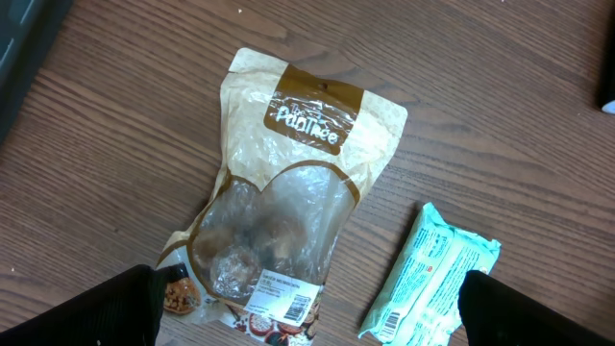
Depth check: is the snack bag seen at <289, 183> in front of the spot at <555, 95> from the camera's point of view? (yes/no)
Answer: yes
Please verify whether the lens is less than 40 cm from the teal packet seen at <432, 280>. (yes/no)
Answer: yes
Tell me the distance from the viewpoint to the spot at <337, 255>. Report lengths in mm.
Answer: 276 mm
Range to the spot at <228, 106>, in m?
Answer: 0.242 m
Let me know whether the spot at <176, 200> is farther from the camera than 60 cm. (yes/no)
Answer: no
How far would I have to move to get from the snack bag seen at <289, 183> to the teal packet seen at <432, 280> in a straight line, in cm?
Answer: 14.4 cm
